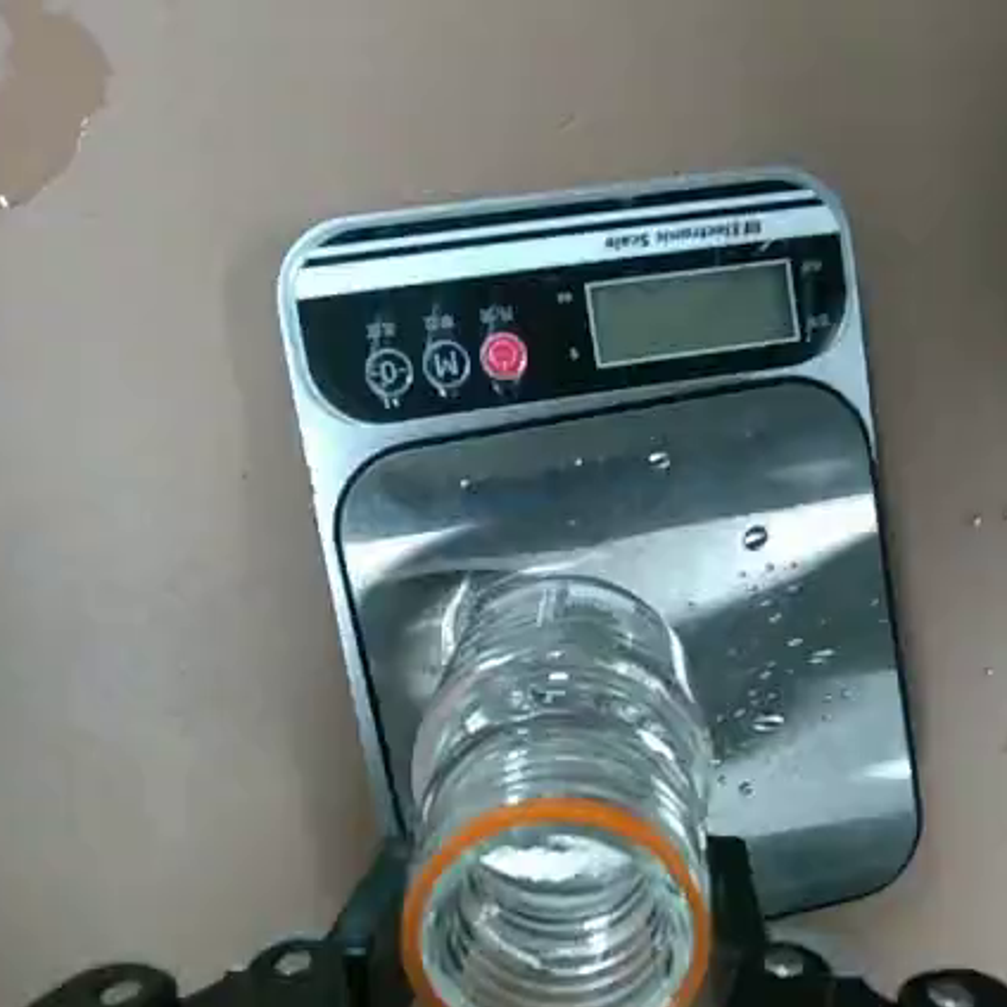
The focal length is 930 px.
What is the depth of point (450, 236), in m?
0.22
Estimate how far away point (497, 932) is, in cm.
13.4
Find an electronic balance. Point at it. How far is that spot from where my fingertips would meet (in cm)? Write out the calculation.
Where the fingertips would meet: at (568, 882), depth ≈ 15.6 cm
Electronic balance: at (604, 381), depth ≈ 23.0 cm
Ahead = object depth − fingertip depth = 23.0 − 15.6 = 7.4 cm
Right of the fingertips ≈ 0.5 cm
Down from the fingertips ≈ -10.1 cm
Total distance = √(ahead² + right² + down²) = √(7.4² + 0.5² + (-10.1)²) = 12.5 cm
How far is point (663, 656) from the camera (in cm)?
19.1
